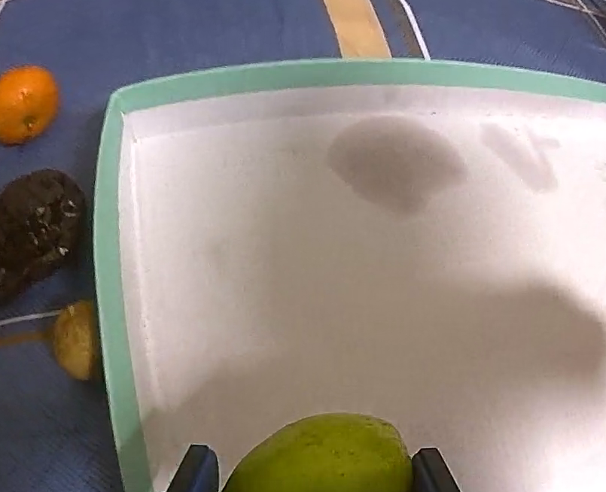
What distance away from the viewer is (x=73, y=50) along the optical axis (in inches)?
8.00

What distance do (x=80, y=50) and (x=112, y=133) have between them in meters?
0.093

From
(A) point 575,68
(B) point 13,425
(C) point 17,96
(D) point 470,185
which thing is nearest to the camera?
(B) point 13,425

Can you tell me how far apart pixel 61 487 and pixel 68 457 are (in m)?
0.011

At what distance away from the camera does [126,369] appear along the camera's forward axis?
0.122 meters

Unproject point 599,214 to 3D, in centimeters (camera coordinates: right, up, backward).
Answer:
(14.7, 2.2, -19.9)

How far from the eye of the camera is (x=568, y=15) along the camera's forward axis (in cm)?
28.9

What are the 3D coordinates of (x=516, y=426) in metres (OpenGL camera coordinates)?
(0.079, -0.064, -0.148)

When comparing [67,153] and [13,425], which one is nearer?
[13,425]

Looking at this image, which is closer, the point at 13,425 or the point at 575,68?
the point at 13,425

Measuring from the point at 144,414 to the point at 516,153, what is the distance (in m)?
0.196

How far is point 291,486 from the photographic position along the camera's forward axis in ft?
0.289

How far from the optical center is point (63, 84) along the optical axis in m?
0.192

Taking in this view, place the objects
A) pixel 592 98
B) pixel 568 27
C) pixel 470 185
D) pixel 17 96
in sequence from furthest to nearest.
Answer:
pixel 568 27
pixel 592 98
pixel 470 185
pixel 17 96

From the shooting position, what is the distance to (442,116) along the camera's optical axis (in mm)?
207

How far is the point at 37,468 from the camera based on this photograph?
12.5 centimetres

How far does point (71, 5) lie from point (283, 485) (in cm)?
27.0

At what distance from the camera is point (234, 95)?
17.5 centimetres

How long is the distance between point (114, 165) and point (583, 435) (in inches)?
8.04

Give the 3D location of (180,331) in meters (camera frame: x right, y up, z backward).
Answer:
(-0.041, -0.028, -0.150)

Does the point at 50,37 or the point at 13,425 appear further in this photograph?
the point at 50,37

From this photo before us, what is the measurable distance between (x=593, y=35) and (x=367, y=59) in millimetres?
244

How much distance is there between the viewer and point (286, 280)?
0.162 metres
